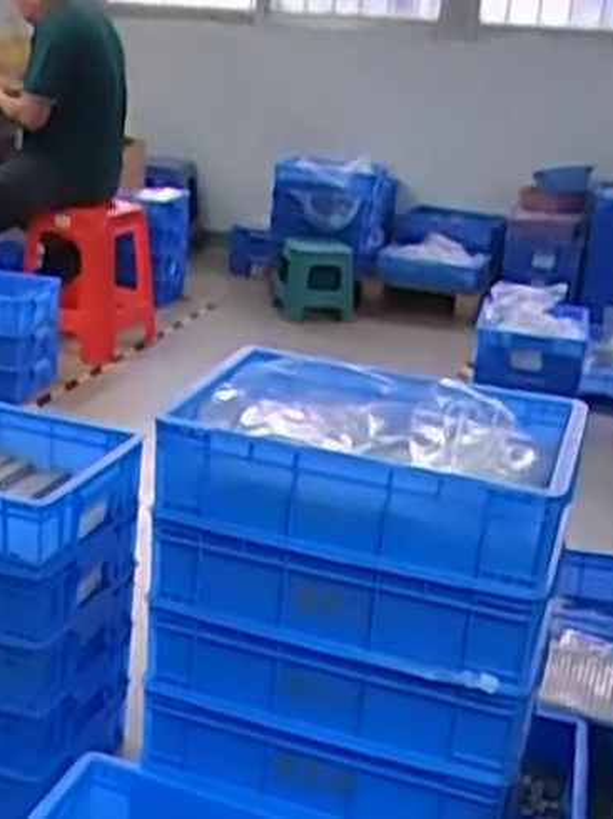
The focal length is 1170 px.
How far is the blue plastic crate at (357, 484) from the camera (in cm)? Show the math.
Edge pixels: (156, 428), (572, 498)
Actual size ≈ 44.8 cm
Apparent size = √((572 − 156)² + (498 − 428)²) = 422 px
Depth = focal length × actual size / apparent size = 1170 × 44.8 / 422 = 124.2 cm
